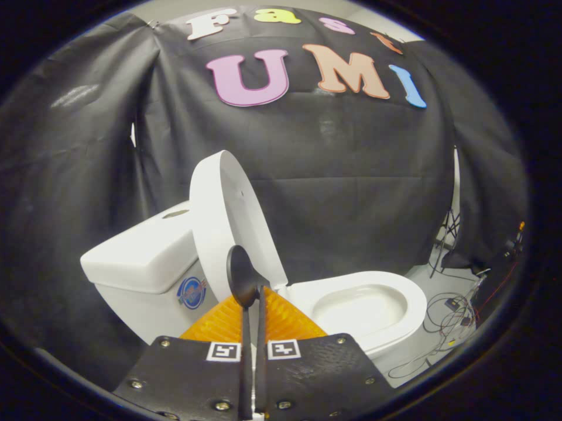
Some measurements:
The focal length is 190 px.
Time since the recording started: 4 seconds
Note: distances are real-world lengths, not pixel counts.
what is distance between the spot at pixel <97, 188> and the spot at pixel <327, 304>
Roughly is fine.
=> 75 cm
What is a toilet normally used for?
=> It is used for getting rid of human waste by flushing it away.
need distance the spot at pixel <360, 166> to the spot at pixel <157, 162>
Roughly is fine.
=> Somewhere around 75 cm.
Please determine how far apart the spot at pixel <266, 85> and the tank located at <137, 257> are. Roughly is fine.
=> 77 cm
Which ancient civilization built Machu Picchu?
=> The Inca civilization built Machu Picchu.
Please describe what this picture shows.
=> A gripper with orange fingers holds a dark object in front of a white toilet, with black cloth hung behind it and colorful letters along the top.
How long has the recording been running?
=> It has been running for 4 seconds.
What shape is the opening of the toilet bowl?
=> The opening of the bowl is oval.
